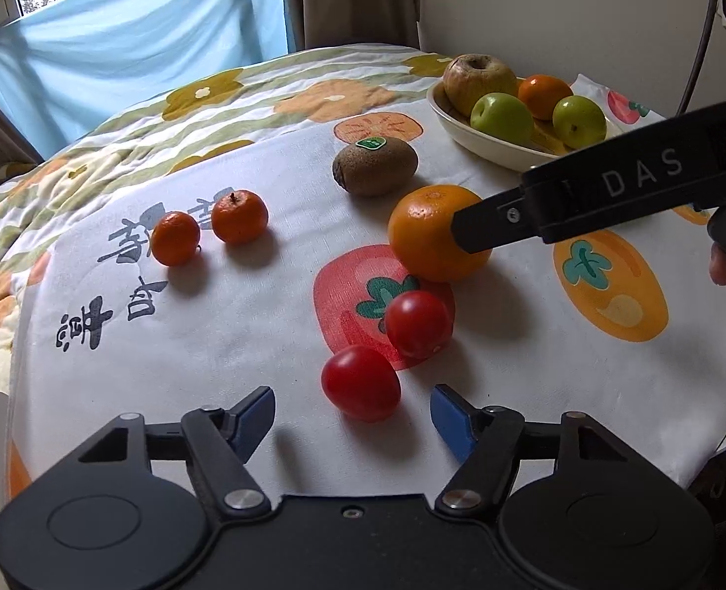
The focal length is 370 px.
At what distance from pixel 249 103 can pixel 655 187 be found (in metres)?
0.996

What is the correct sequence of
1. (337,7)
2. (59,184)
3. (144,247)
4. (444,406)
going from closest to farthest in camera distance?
(444,406) < (144,247) < (59,184) < (337,7)

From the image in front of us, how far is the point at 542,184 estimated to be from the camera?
8.6cm

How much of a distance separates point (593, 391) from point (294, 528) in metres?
0.168

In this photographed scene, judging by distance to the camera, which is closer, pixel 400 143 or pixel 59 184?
pixel 400 143

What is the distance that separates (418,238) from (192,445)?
0.141 metres

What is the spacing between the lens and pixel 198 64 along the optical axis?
3.909 feet

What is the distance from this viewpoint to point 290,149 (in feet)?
1.040

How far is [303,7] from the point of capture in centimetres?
109.9

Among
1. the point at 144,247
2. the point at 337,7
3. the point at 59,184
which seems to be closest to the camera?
the point at 144,247

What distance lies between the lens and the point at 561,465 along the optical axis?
0.067 metres

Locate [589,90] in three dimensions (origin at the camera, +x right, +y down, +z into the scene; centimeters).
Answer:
(32.4, -29.4, 39.3)

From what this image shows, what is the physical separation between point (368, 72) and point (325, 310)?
38.53 inches

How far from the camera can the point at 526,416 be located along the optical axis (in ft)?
0.507

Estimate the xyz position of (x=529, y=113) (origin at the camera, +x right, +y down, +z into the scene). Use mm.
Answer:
(138, -151, 256)

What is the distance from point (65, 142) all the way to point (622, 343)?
180.2 cm

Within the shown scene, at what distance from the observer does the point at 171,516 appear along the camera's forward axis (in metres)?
0.050

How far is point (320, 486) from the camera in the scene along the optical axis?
0.465 ft

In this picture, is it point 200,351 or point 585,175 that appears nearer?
point 585,175

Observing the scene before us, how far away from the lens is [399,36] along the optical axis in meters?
1.294

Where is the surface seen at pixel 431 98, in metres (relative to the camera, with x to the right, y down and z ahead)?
(0.063, -0.179, 0.298)

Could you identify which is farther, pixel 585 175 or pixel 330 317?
pixel 330 317

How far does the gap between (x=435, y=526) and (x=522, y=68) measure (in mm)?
1278
